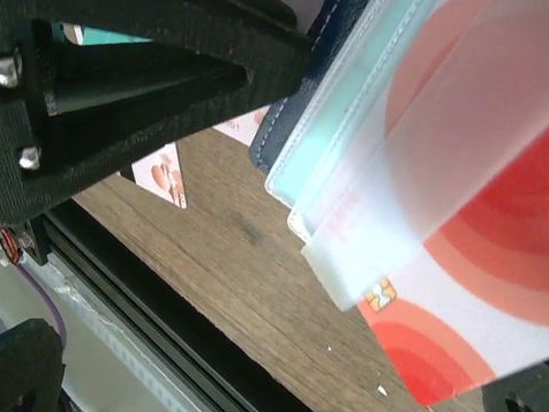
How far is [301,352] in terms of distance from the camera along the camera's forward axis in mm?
201

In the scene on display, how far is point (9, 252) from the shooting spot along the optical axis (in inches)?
14.87

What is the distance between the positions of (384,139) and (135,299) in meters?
0.251

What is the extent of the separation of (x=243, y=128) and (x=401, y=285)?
0.077 meters

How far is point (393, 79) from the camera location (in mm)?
82

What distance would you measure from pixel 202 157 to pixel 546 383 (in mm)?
130

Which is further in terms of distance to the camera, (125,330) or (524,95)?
(125,330)

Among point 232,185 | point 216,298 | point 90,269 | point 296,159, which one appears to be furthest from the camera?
point 90,269

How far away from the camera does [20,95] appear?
0.078 m

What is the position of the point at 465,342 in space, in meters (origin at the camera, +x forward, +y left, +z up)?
(0.086, -0.036, -0.025)

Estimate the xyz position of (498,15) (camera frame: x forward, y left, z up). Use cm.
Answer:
(6.3, -3.2, 2.7)

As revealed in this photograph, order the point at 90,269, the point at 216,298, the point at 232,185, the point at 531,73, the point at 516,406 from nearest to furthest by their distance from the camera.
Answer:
1. the point at 531,73
2. the point at 516,406
3. the point at 232,185
4. the point at 216,298
5. the point at 90,269

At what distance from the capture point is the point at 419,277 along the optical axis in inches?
3.64

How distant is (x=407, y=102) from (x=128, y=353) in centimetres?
34.1

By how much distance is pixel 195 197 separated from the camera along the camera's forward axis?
0.191m

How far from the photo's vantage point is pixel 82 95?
11.4 cm

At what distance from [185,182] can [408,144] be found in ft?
0.407

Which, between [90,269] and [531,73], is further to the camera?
[90,269]

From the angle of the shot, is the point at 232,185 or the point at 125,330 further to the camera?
the point at 125,330

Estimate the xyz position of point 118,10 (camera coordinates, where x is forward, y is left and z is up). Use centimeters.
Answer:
(7.4, 2.7, 3.3)

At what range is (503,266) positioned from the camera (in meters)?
0.076

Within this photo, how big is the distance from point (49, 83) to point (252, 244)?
3.84 inches

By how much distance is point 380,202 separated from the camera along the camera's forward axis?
0.094m
